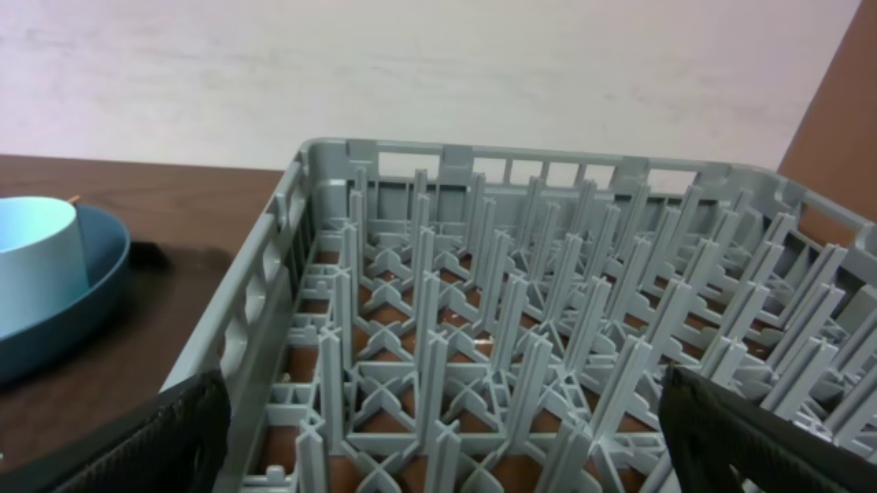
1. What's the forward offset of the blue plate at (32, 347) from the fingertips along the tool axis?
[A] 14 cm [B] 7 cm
A
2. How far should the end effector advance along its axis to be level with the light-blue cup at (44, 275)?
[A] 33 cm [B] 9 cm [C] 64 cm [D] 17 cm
D
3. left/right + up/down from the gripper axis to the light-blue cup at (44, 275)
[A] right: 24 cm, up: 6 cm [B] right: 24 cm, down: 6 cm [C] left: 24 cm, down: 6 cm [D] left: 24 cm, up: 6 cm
C
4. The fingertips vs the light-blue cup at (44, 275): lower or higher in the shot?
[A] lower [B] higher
A
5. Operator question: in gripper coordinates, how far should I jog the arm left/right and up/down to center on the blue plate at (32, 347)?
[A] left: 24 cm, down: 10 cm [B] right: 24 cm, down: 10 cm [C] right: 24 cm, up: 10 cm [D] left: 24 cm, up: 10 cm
A
